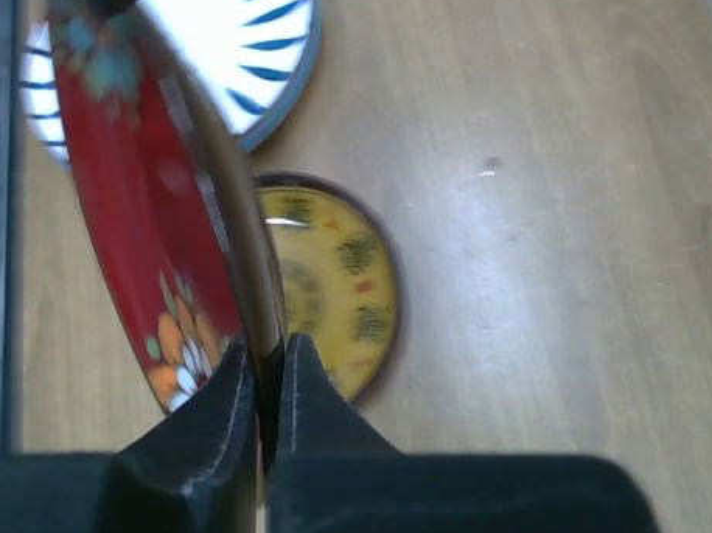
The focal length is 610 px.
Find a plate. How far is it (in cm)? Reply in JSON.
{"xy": [339, 268], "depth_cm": 33.7}
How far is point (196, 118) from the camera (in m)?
0.117
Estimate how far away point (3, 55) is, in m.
0.466
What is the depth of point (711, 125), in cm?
31.1
